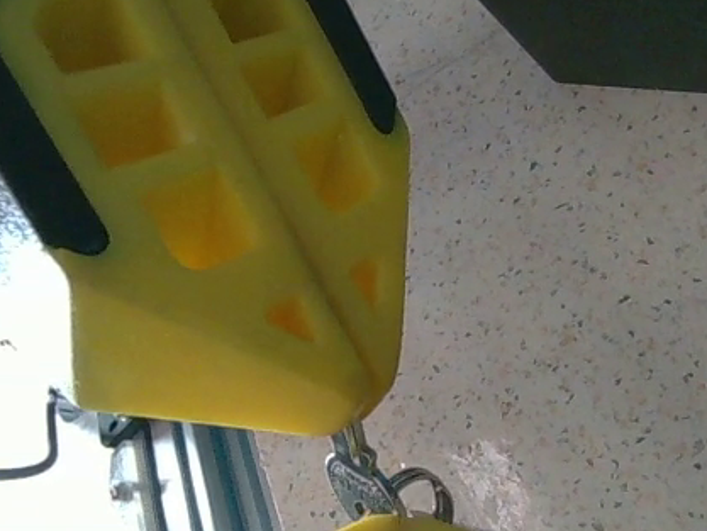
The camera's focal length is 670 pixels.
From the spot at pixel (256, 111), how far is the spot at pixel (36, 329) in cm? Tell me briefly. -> Straight line: 3.7 centimetres.
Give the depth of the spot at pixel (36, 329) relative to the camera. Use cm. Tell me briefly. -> It's 8.1 centimetres away.
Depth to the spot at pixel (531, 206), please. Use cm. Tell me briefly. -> Estimated at 26.6 centimetres.
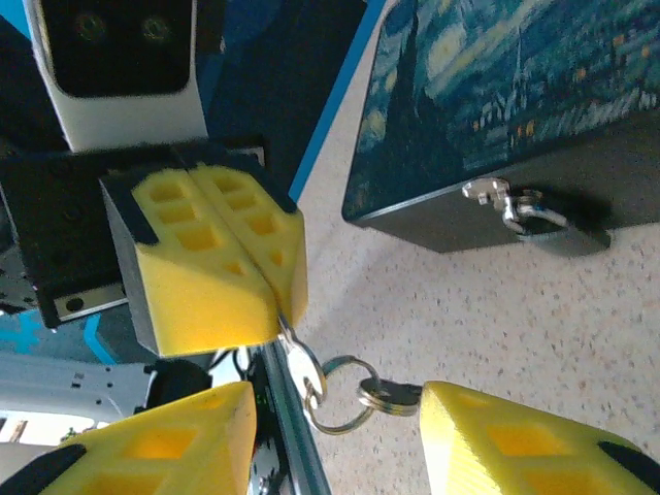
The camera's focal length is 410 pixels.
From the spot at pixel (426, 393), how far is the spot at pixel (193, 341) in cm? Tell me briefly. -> Straight line: 6.1 centimetres.
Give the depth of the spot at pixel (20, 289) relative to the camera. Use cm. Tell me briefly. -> It's 22.7 centimetres away.
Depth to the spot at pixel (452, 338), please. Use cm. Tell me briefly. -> Estimated at 27.3 centimetres.
